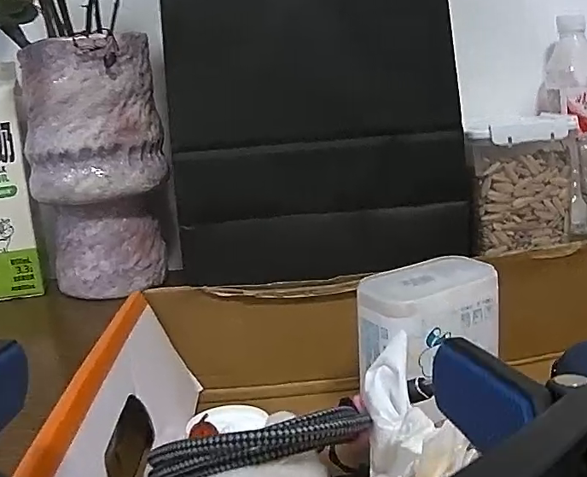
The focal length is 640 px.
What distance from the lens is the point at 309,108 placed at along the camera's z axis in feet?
1.79

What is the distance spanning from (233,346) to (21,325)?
25.9 centimetres

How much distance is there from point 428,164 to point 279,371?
0.866ft

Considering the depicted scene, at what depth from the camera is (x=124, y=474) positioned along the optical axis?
22.9 cm

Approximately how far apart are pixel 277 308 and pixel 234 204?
220 mm

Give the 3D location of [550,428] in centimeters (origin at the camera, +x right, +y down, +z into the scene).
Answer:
(3.8, 2.8, 8.5)

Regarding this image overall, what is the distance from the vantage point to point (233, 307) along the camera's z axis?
355mm

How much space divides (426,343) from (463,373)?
0.14 m

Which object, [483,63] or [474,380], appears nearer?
[474,380]

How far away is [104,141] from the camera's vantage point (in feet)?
1.76

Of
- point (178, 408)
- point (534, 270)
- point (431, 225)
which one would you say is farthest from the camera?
point (431, 225)

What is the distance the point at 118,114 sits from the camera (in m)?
0.54

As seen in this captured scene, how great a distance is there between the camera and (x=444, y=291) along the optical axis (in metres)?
0.28

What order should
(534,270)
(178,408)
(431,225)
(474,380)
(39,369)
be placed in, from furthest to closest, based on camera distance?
(431,225), (39,369), (534,270), (178,408), (474,380)

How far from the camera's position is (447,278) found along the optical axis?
0.29m

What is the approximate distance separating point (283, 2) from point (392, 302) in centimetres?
35.0

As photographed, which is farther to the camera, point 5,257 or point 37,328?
point 5,257

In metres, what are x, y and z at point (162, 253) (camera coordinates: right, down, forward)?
(-0.126, 0.016, 0.610)

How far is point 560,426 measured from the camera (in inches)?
3.37

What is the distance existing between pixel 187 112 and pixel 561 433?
50.1 centimetres

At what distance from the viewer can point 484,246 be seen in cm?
58.1

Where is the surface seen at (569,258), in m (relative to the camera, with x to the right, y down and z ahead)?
(0.164, 0.014, 0.355)
